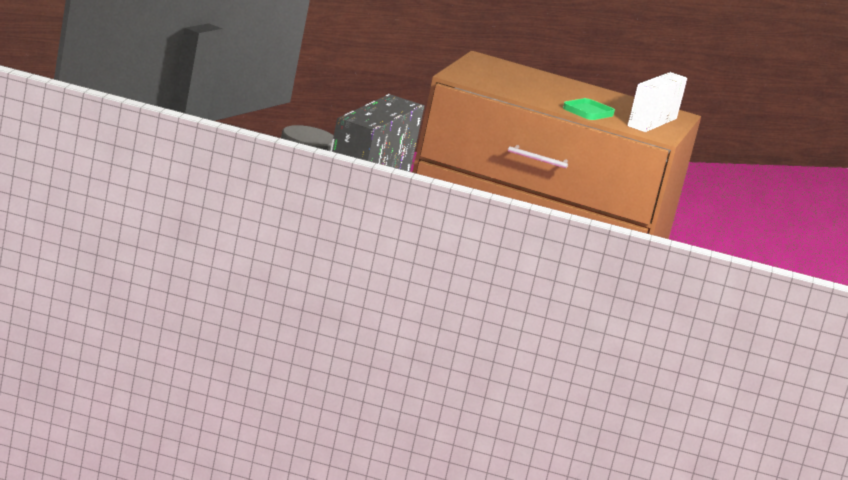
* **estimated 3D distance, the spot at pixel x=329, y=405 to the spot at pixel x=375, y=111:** 2 ft
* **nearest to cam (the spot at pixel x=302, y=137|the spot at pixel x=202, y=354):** The spot at pixel x=202, y=354
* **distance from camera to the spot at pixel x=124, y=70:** 9 ft
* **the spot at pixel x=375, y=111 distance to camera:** 9 ft
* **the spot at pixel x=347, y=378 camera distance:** 8 ft
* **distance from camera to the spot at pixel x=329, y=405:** 8 ft
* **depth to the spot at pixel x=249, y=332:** 8 ft
